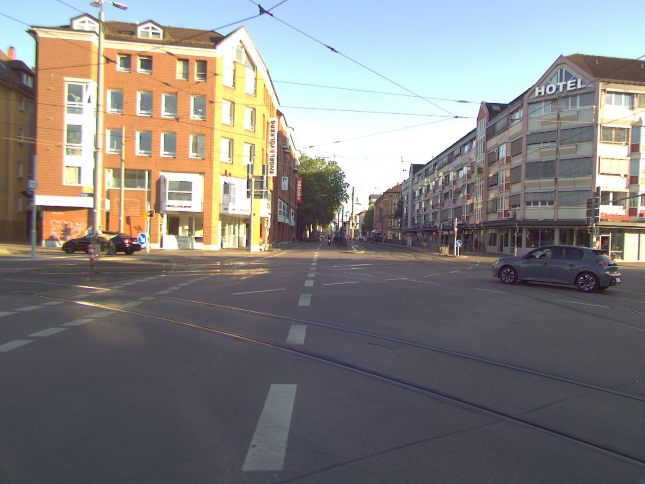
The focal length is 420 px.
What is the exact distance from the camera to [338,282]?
1225 cm

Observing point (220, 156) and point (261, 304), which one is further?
point (220, 156)

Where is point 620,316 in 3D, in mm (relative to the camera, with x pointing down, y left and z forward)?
(1467, -6083, 8152)

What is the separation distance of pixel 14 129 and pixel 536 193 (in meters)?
52.5

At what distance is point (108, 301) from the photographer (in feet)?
28.3

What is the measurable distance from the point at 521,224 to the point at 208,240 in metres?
32.2

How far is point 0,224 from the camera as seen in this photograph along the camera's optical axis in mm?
41746

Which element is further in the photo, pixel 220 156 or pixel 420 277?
pixel 220 156

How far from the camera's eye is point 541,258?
13625mm

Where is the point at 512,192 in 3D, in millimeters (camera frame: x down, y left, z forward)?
(-5332, -21427, 45605)

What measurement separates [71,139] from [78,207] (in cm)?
529

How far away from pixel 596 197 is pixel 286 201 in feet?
143

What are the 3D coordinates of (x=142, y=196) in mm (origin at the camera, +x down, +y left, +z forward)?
(-3707, 15192, 36483)

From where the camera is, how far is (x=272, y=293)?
398 inches

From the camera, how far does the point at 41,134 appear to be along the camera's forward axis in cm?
3491

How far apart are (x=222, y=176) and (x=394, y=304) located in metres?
31.4

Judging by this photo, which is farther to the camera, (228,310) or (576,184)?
(576,184)

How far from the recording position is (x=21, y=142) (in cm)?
4417

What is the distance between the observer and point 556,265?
13.2m

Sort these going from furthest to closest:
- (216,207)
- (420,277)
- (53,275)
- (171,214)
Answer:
(171,214)
(216,207)
(420,277)
(53,275)

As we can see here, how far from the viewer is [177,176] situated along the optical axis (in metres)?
36.2

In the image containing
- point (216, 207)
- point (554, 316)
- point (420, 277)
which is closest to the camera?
point (554, 316)

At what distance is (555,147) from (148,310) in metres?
42.8
